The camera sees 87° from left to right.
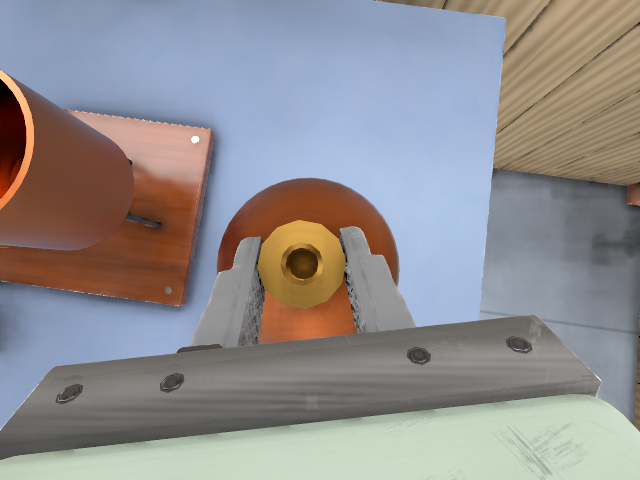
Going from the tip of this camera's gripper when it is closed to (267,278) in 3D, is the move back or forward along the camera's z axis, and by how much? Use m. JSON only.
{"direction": "back", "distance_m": 0.028}

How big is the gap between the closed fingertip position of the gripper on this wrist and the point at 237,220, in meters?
0.06

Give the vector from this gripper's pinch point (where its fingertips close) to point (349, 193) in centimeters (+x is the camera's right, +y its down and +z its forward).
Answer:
(2.6, -3.3, 4.1)

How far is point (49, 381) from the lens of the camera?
7.2cm

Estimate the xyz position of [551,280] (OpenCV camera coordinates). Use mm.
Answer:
(752, 132, 1096)

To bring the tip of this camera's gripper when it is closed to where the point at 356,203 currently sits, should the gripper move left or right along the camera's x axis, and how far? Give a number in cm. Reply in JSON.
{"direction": "right", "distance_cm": 3.0}

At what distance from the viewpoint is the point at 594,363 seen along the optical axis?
42.20 inches

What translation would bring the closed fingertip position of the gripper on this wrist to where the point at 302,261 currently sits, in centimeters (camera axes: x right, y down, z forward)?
(0.0, 0.5, -0.9)

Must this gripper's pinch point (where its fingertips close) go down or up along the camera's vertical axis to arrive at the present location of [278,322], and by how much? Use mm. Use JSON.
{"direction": "down", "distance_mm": 39}

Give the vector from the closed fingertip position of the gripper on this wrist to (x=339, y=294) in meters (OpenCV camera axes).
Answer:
(0.018, 0.023, 0.011)

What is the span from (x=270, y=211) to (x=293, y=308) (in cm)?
5.5

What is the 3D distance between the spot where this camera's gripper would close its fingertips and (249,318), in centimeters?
5.8

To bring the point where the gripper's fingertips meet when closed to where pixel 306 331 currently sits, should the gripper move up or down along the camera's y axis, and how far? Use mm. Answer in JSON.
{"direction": "down", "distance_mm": 44}

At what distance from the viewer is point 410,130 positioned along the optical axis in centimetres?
37.6

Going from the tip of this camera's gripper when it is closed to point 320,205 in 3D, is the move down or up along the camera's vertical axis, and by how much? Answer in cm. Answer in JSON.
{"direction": "up", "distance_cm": 2.4}

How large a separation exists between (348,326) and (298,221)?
7.8 centimetres

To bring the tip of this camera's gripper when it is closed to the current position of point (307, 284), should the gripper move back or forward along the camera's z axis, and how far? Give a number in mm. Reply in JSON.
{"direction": "back", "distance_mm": 28}

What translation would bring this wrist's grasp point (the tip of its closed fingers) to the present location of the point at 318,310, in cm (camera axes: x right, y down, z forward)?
(0.7, 3.2, 1.1)

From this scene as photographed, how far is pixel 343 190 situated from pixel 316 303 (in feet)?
0.30

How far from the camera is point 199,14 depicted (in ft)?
1.27
